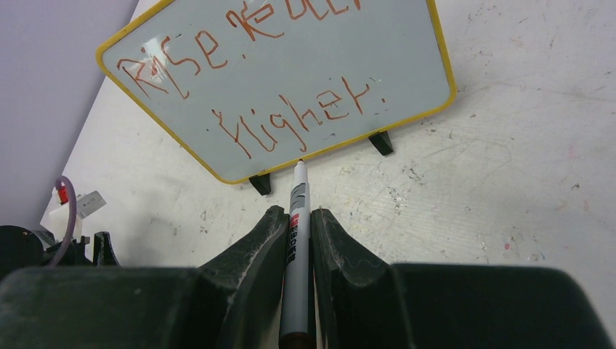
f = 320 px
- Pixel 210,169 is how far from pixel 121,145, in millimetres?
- Around 330 mm.
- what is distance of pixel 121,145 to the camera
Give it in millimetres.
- 620 mm or so.
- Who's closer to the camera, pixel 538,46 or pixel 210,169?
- I'd say pixel 538,46.
